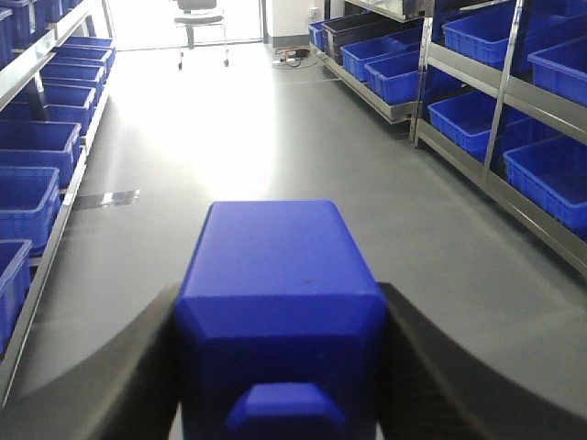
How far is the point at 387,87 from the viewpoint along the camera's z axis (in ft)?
8.262

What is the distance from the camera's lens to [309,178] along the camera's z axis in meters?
2.324

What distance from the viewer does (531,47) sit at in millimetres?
1689

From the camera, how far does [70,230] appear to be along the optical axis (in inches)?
78.02

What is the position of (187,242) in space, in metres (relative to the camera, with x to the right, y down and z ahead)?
(-0.393, 0.174, 1.862)

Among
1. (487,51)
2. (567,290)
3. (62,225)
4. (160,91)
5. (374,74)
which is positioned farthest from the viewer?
(160,91)

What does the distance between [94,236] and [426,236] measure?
4.539 ft

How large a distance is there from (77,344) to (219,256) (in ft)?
4.965

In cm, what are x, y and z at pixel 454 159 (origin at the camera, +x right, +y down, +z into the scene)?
(82.4, -19.8, 218.5)

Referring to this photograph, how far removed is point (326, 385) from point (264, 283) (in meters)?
0.024

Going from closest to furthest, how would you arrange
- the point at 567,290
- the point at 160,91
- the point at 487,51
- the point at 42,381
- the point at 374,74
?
the point at 42,381, the point at 567,290, the point at 487,51, the point at 374,74, the point at 160,91

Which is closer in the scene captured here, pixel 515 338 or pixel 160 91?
pixel 515 338

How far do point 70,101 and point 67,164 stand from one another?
915mm

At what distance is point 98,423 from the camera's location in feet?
0.201

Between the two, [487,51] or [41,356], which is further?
[487,51]

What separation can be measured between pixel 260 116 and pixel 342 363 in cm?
310.5

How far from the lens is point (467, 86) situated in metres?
2.472

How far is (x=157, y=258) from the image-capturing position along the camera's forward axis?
1782 millimetres

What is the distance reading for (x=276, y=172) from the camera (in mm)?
2388

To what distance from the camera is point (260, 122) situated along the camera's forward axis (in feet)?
9.972

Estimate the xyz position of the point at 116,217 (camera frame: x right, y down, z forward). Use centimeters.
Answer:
(-75.2, 7.9, 205.7)

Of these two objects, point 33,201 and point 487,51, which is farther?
point 487,51

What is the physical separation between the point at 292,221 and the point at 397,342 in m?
0.053
